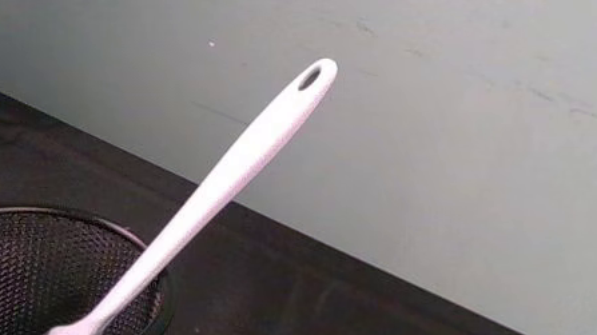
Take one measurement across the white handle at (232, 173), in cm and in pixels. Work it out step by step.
True size ≈ 12.7 cm
Endpoints: (99, 324), (332, 61)
Apparent size = sqrt((332 - 99)^2 + (324 - 61)^2) = 351 px
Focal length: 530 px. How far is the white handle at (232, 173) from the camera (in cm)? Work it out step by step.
Distance = focal length * true size / apparent size = 530 * 12.7 / 351 = 19.2 cm
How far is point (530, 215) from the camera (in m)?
0.685
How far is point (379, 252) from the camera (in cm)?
77.4
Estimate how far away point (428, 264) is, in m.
0.757
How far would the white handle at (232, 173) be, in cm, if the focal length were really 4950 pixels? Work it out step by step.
Distance = focal length * true size / apparent size = 4950 * 12.7 / 351 = 179.1 cm
